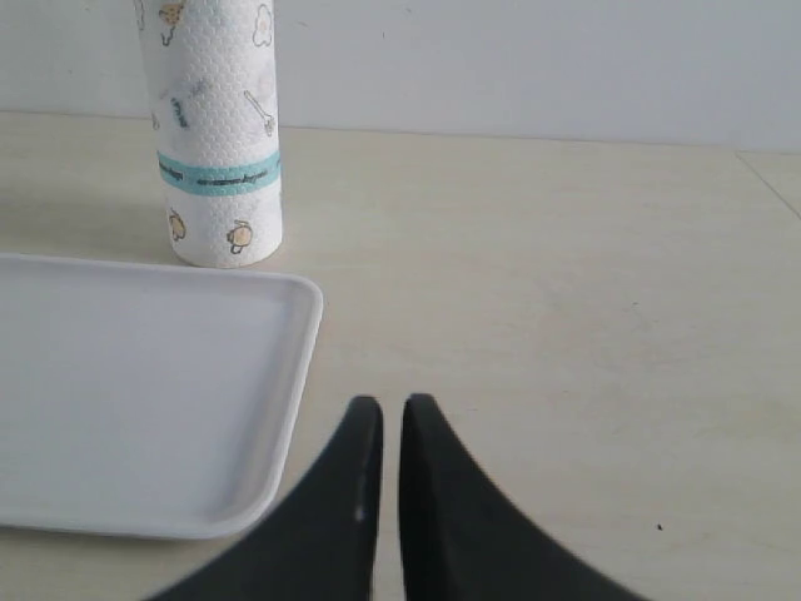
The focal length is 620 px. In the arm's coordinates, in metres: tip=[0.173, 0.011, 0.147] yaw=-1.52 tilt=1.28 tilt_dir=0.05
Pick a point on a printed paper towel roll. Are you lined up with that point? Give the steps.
Printed paper towel roll: at (207, 49)
Where the gripper would land, going straight down: below the image
Gap right in the image ≈ -0.110 m
Gap up in the image ≈ 0.293 m
Image right, in the arm's axes = (cos(yaw), sin(yaw)) = (cos(-1.52), sin(-1.52)) = (0.051, -0.999)
Image up, in the arm's axes = (-sin(yaw), cos(yaw)) = (0.999, 0.051)
Move = gap right × image right + gap up × image up = -0.110 × (0.051, -0.999) + 0.293 × (0.999, 0.051) = (0.287, 0.125) m
New position = tip + move = (0.173, 0.011) + (0.287, 0.125) = (0.460, 0.136) m
Length of the move = √(0.287² + 0.125²) = 0.313 m
Lined up (within 0.02 m)? 0.313 ≥ 0.02, so no
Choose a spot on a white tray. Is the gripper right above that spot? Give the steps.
White tray: at (152, 381)
Where the gripper would land, going straight down: below the image
Gap right in the image ≈ -0.136 m
Gap up in the image ≈ 0.169 m
Image right, in the arm's axes = (cos(yaw), sin(yaw)) = (cos(-1.52), sin(-1.52)) = (0.051, -0.999)
Image up, in the arm's axes = (-sin(yaw), cos(yaw)) = (0.999, 0.051)
Move = gap right × image right + gap up × image up = -0.136 × (0.051, -0.999) + 0.169 × (0.999, 0.051) = (0.162, 0.144) m
New position = tip + move = (0.173, 0.011) + (0.162, 0.144) = (0.335, 0.155) m
Length of the move = √(0.162² + 0.144²) = 0.217 m
Lined up (within 0.02 m)? 0.217 ≥ 0.02, so no
